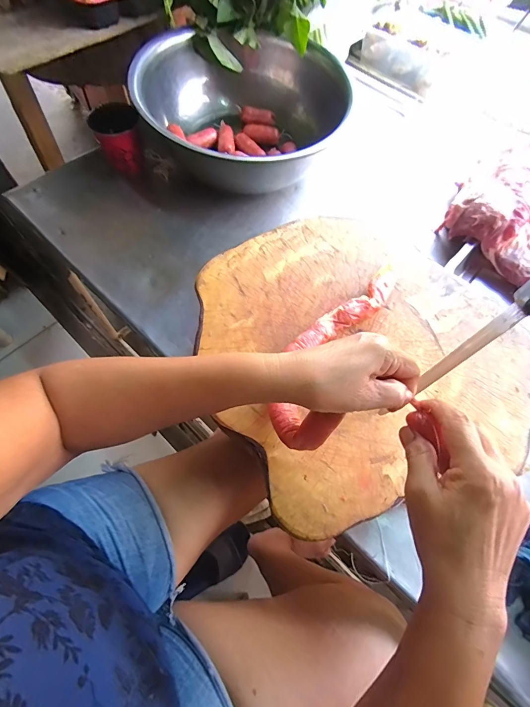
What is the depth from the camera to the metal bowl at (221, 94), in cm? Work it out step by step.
Edge pixels: (129, 98), (353, 98)
Physical span across the line of sight ≈ 40.4 cm
Apparent span = 353 - 129 = 224 px
Focal length ≈ 350 px
Depth = focal length × physical span / apparent span = 350 × 40.4 / 224 = 63.1 cm
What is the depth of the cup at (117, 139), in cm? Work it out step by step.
Edge pixels: (102, 104), (139, 173)
Physical span across the line of sight ≈ 13.4 cm
Apparent span = √((139 - 102)² + (173 - 104)²) = 78 px
Depth = focal length × physical span / apparent span = 350 × 13.4 / 78 = 60.1 cm
